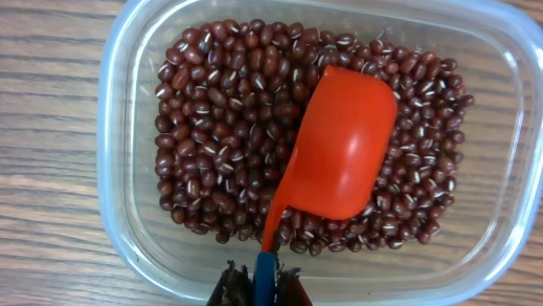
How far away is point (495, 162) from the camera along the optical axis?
0.671ft

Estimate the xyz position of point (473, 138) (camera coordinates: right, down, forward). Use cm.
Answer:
(11.9, -0.8, 20.0)

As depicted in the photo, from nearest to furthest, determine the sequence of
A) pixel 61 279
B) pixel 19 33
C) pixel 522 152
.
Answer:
pixel 19 33 < pixel 61 279 < pixel 522 152

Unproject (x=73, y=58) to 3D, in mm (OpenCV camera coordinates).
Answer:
(-97, -46, 166)

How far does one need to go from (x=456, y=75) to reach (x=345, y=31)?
0.059 meters

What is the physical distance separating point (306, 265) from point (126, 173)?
114 mm

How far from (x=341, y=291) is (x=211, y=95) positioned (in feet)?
0.458

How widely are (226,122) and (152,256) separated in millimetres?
88

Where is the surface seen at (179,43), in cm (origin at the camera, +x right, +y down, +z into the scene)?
(-4.3, -5.1, 16.1)

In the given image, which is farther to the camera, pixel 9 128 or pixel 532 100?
pixel 532 100

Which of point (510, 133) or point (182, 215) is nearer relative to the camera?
point (182, 215)

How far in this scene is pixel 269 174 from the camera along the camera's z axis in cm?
16.4

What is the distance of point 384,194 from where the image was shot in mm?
170

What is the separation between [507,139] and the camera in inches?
7.98

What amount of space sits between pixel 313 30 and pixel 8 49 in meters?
0.145

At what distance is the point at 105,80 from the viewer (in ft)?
0.547

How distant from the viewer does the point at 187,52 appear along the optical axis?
0.158 m

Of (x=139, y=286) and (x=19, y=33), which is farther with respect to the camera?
(x=139, y=286)

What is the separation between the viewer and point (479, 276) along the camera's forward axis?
0.702 feet

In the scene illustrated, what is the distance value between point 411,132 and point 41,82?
0.607 feet

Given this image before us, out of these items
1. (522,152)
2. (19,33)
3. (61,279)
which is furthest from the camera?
(522,152)

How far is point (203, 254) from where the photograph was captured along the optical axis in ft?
0.627

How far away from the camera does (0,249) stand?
0.177m
